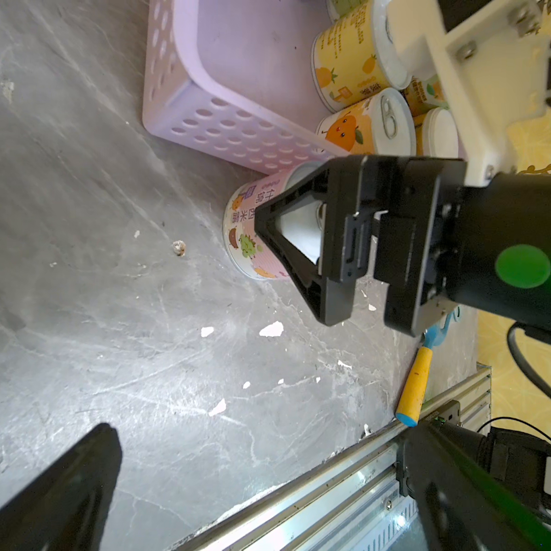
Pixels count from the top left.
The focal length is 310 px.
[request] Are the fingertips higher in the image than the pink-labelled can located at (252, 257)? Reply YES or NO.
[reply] NO
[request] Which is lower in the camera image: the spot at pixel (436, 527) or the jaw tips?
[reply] the spot at pixel (436, 527)
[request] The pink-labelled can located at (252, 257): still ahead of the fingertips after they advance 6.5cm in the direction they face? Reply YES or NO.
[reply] YES
